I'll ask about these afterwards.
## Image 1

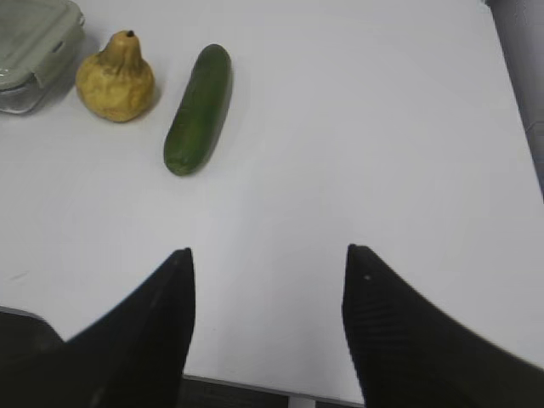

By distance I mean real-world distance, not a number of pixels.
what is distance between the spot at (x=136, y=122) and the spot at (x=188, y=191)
10.2 centimetres.
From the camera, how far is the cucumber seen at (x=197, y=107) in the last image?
40.0 centimetres.
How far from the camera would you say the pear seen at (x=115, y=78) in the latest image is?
38.6 centimetres.
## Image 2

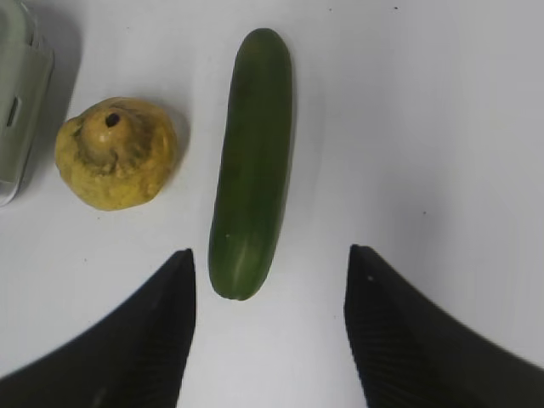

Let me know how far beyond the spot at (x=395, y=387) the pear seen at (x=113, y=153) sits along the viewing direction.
14.2 centimetres.
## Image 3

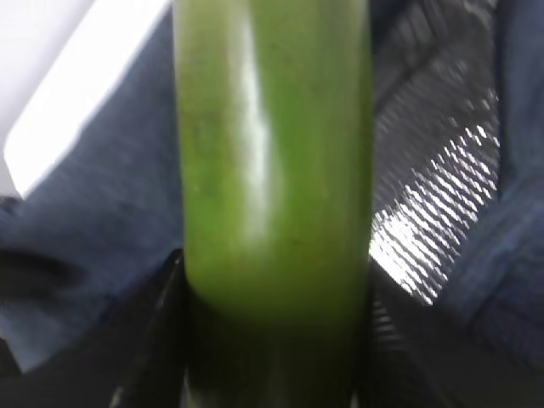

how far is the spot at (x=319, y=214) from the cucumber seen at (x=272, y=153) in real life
1.5 centimetres.
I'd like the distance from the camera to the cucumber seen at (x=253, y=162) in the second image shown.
25.1 centimetres.
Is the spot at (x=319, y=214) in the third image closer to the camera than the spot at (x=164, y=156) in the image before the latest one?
Yes.
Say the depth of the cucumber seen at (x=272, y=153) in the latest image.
7.7 centimetres.
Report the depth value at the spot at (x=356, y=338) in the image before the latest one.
11.0 centimetres.
